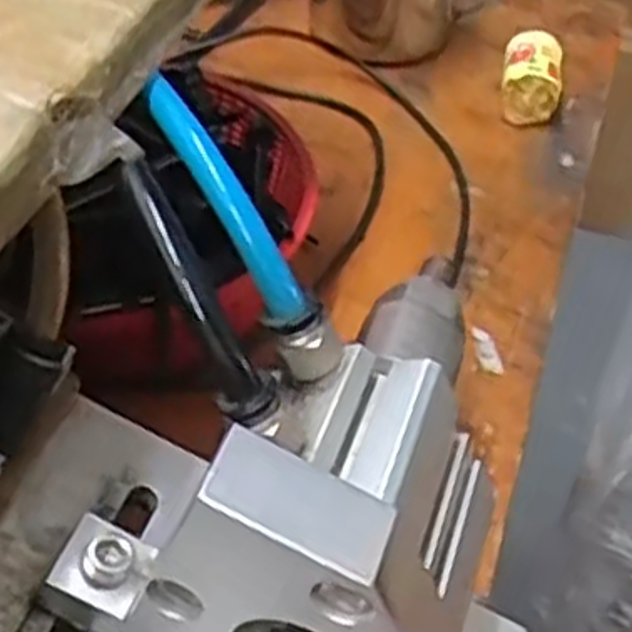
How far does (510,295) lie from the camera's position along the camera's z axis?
0.409m

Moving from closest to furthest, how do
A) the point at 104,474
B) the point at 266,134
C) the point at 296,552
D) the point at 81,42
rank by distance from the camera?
the point at 296,552, the point at 81,42, the point at 104,474, the point at 266,134

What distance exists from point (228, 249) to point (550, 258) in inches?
5.11

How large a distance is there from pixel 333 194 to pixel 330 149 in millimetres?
31

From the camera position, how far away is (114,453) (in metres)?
0.283

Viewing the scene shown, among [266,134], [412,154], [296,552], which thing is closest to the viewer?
[296,552]

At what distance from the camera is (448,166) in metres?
0.460

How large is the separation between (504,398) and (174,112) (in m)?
0.169

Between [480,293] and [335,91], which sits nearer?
[480,293]

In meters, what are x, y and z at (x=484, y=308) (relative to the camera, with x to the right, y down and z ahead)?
(0.062, -0.003, 0.403)

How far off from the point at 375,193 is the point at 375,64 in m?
0.086

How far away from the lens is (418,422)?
24.3 centimetres

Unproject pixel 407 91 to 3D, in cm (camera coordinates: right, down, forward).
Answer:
(4.1, -10.1, 49.8)

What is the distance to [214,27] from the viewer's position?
559 millimetres

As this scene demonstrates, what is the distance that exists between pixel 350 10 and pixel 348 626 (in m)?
0.361

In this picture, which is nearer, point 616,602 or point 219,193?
point 219,193

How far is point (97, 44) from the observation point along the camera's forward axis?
0.241m

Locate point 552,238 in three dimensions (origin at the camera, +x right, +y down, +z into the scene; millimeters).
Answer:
(93, -31, 431)

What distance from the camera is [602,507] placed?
2.368ft

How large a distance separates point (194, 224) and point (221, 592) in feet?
0.551

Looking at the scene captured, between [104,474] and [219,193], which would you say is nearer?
[219,193]

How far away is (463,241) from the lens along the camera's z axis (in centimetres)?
42.9

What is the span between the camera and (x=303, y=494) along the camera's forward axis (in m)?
0.214
